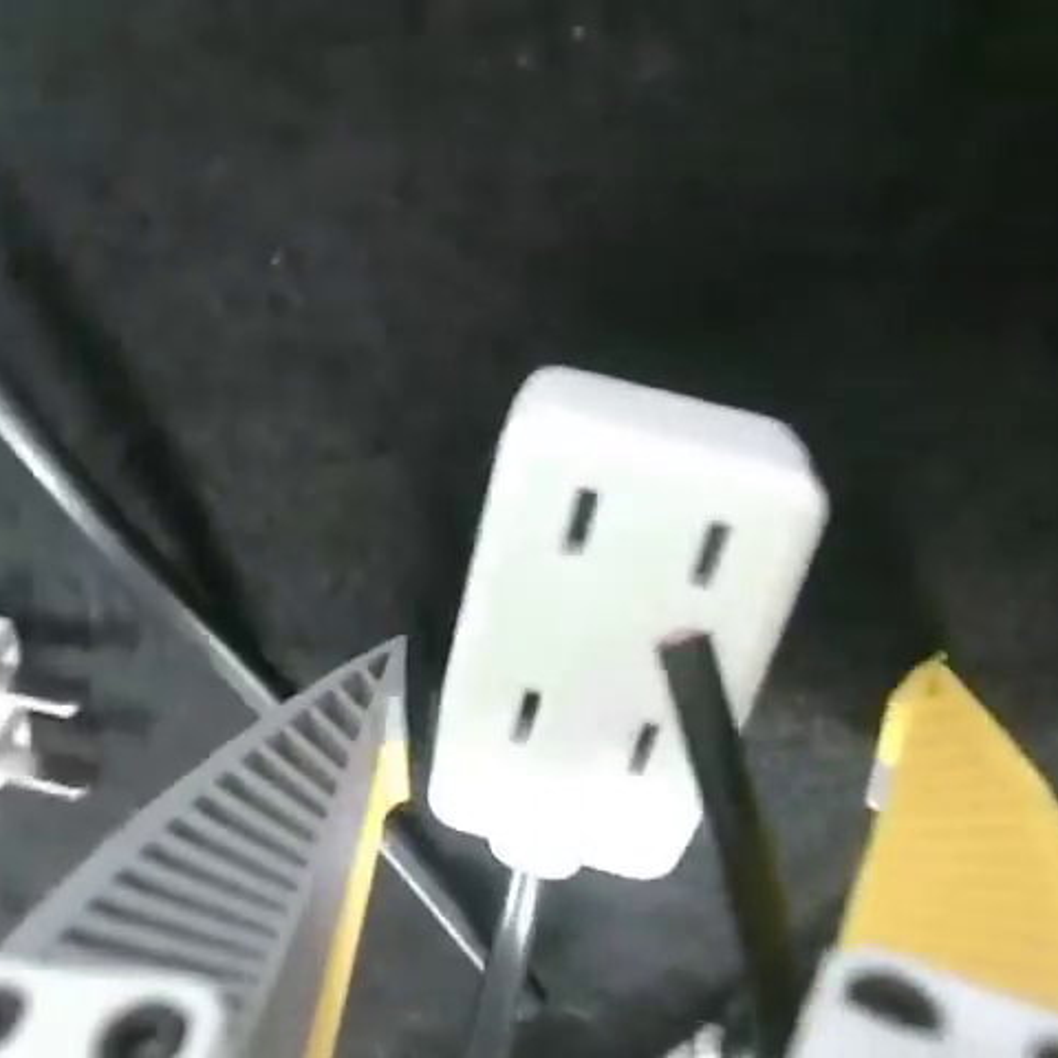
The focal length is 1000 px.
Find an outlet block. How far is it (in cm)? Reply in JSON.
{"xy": [635, 598], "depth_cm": 9.2}
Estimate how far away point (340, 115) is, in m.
0.103
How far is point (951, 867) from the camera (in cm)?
8.8
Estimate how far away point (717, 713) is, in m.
0.093
